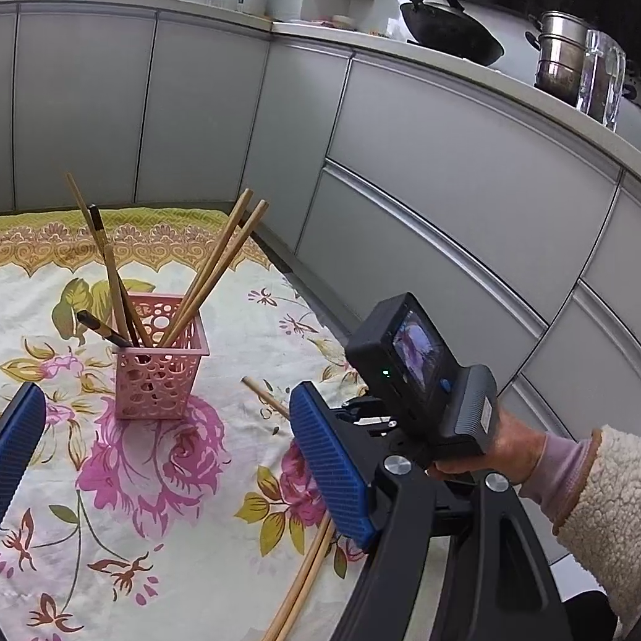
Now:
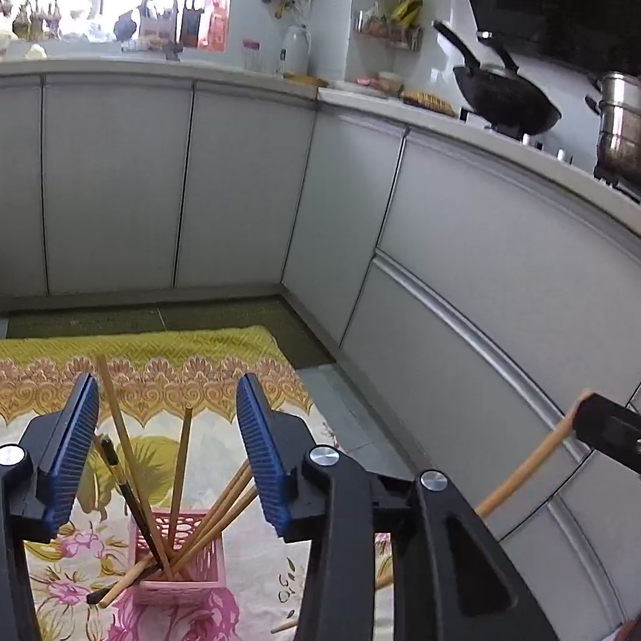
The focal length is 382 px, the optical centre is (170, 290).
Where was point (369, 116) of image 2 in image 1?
[320, 42]
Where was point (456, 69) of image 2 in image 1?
[403, 7]
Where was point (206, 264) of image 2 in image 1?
[166, 180]
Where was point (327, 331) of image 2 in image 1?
[282, 241]
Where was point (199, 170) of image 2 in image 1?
[159, 90]
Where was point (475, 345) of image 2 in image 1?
[423, 234]
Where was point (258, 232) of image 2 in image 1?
[215, 151]
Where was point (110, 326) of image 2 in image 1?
hidden
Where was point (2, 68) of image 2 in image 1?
out of view
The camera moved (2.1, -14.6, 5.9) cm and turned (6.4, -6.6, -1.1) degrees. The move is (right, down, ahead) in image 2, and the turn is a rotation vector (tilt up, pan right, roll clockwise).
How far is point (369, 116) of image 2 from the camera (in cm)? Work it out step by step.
Same point in image 1: (320, 42)
Lens distortion: too large to triangulate
Depth by eye ≈ 81.7 cm
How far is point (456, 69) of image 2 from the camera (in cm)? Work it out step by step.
Same point in image 1: (403, 7)
Lens distortion: too large to triangulate
Depth by eye ≈ 65.2 cm
